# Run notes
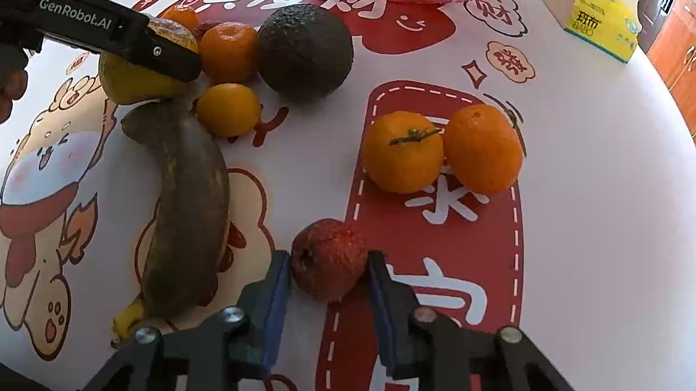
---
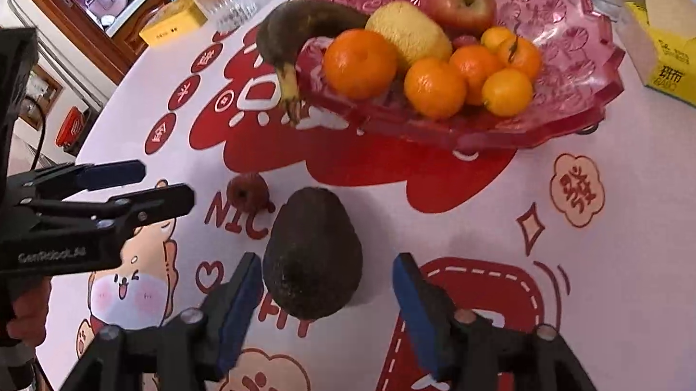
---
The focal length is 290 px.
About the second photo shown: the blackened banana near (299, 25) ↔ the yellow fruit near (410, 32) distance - 0.074 m
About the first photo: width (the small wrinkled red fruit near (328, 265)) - 0.029 m
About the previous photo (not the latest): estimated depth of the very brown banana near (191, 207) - 0.115 m
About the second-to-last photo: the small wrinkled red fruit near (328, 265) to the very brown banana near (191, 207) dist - 0.062 m
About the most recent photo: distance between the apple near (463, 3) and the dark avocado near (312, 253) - 0.225 m
